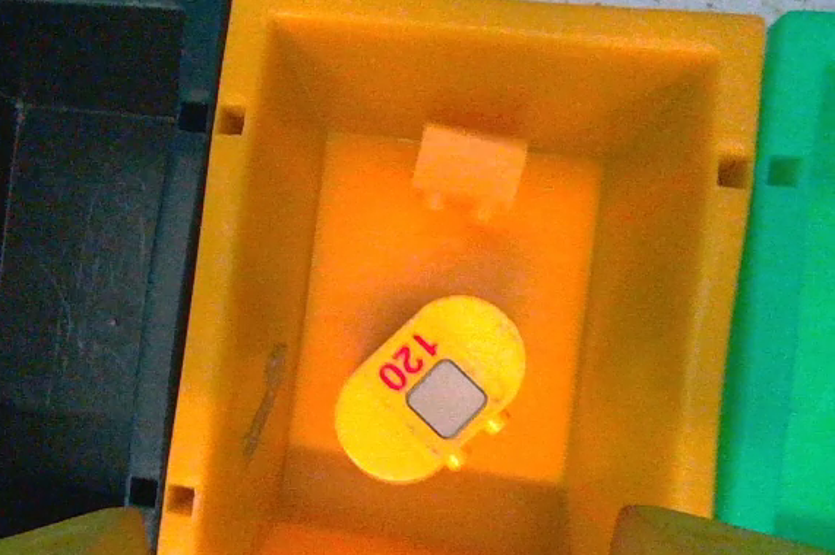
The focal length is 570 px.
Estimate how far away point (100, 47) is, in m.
0.160
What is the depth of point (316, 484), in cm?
20.4
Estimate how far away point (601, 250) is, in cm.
18.7
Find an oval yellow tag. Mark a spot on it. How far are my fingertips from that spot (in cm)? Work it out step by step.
Where the fingertips would meet: at (377, 536), depth ~ 9.3 cm
Oval yellow tag: at (430, 392), depth ~ 17.0 cm
Ahead = object depth - fingertip depth = 17.0 - 9.3 = 7.7 cm
Right of the fingertips ~ 1.7 cm
Down from the fingertips ~ -1.4 cm
Distance = sqrt(ahead**2 + right**2 + down**2) = sqrt(7.7**2 + 1.7**2 + (-1.4)**2) = 8.0 cm
